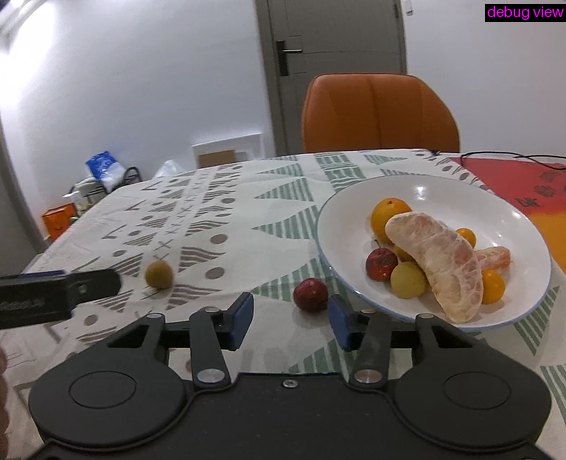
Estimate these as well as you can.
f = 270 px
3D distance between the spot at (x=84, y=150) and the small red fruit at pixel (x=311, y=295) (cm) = 227
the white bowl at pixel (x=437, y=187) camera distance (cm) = 26
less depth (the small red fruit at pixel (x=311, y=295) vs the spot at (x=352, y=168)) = small red fruit at pixel (x=311, y=295)
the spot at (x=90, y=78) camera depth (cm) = 134
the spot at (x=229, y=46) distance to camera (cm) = 133
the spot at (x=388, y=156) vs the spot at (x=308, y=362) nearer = spot at (x=308, y=362)
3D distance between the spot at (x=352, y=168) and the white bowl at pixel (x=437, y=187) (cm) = 15
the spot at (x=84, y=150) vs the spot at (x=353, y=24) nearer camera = spot at (x=353, y=24)
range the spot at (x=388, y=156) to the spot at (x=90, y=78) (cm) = 208
